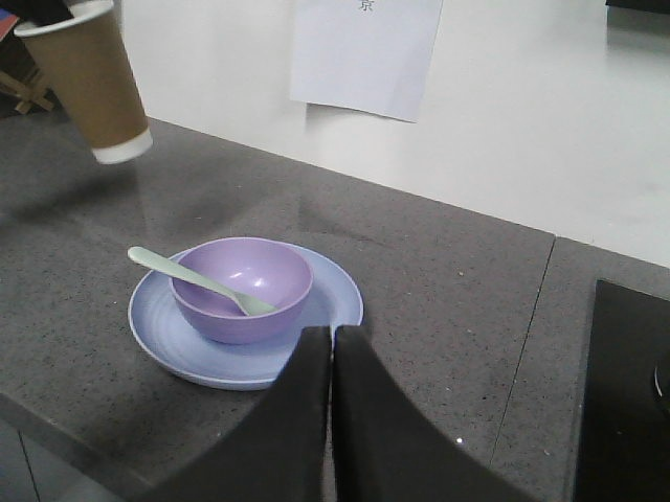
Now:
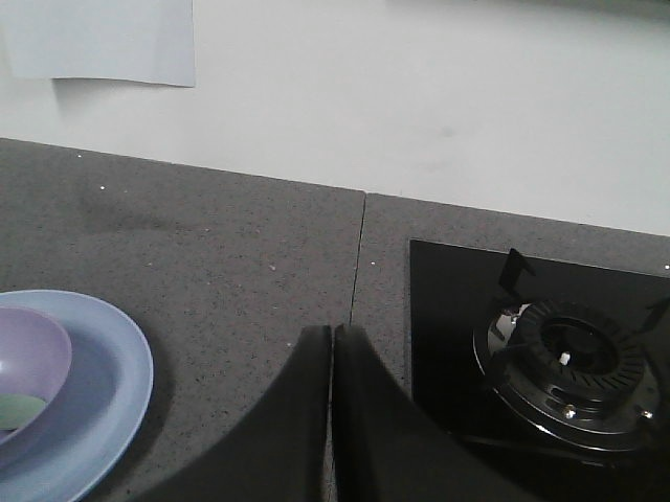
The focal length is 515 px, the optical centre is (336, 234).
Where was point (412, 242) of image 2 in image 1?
[600, 282]
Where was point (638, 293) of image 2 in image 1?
out of view
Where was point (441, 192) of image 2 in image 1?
[636, 247]
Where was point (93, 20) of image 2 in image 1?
[352, 63]
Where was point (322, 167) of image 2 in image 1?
[516, 206]
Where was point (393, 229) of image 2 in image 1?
[580, 269]
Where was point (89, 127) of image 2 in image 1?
[325, 148]
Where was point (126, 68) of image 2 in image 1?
[366, 102]
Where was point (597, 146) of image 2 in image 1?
out of view
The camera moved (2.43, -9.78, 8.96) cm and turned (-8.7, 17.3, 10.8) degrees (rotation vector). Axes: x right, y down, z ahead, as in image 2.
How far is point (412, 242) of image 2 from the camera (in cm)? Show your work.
Same point in image 1: (600, 282)
Lens distortion: small
With the camera's turn undone = (600, 282) rotated by (8.7, -17.3, -10.8) degrees = (423, 171)
Parallax in y = 171 − 242 = -71 px
Pixels from centre = 171 − 234 = -63 px
Depth = (focal length × move down − pixels from centre × move ahead) ÷ parallax = (515 × (-9.78) − (-63) × 8.96) ÷ (-71) = (-5036.7 − (-564.48)) ÷ (-71) = -4472.22 ÷ (-71) = 63.0 cm
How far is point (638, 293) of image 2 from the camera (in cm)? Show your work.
Same point in image 1: out of view, so can't triangulate
Depth ≈ 59.3 cm
